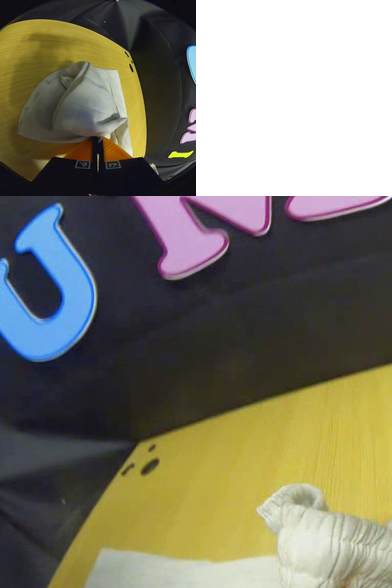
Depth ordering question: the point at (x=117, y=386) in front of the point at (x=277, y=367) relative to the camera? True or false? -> false
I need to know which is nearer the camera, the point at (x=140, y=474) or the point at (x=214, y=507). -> the point at (x=214, y=507)
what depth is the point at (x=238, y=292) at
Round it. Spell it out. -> fifty-one centimetres
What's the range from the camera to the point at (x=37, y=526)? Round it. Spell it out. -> ninety-one centimetres
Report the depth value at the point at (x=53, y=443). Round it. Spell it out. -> ninety centimetres
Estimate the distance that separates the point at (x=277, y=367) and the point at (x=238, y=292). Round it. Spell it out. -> eighteen centimetres
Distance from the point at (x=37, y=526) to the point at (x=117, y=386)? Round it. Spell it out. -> sixty-three centimetres
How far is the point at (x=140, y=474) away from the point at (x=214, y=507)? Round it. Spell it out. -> thirty-five centimetres
